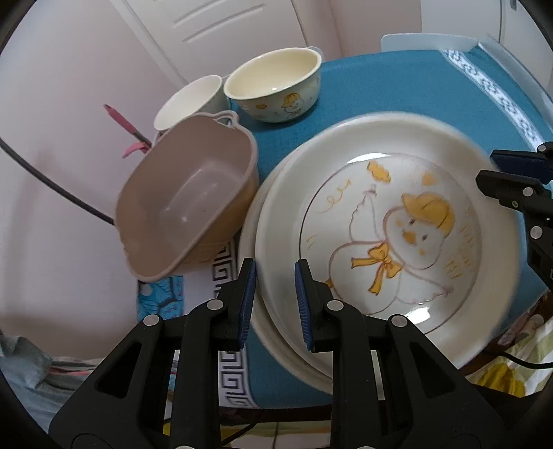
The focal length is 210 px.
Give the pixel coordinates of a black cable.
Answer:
(54, 187)

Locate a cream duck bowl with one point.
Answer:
(277, 86)

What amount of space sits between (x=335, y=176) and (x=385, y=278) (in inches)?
3.58

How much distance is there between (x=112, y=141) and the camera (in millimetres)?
587

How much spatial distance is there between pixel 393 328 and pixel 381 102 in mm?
280

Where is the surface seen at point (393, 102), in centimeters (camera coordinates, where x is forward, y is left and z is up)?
(22.7, -16.0, 15.7)

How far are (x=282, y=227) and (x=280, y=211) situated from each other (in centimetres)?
1.1

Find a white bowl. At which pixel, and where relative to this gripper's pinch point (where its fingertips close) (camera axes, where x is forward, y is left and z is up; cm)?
[188,100], offset (16.4, 14.6, 23.1)

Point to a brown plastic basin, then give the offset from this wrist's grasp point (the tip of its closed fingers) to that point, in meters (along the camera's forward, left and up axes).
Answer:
(187, 204), offset (0.117, 0.110, 0.052)

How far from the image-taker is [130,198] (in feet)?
0.722

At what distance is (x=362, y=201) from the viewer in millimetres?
157

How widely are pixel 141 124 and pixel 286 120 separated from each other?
84.8 centimetres

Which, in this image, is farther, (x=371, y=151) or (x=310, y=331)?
(x=371, y=151)

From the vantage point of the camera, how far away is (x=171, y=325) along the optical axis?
70mm

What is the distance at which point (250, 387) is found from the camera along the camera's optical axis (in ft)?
0.496

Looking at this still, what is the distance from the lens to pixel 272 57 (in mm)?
236

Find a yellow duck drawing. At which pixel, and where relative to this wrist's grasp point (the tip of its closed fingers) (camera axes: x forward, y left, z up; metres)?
(391, 235), offset (0.024, -0.093, 0.021)

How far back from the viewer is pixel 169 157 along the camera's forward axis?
235mm

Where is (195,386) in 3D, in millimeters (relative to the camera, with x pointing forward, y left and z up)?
(42, 22, -47)

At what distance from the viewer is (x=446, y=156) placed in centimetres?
13.1

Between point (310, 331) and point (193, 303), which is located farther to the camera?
point (193, 303)
